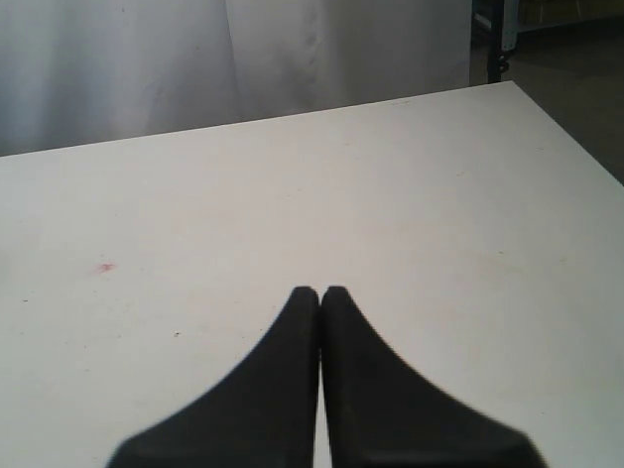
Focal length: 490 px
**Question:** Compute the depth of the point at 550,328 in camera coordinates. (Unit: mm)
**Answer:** ~332 millimetres

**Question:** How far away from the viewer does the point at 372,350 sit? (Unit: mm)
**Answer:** ~86 millimetres

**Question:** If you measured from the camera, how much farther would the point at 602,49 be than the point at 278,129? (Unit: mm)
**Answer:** ~1867 millimetres

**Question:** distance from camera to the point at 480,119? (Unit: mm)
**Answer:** ~592 millimetres

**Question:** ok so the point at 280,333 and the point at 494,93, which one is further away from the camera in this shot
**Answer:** the point at 494,93

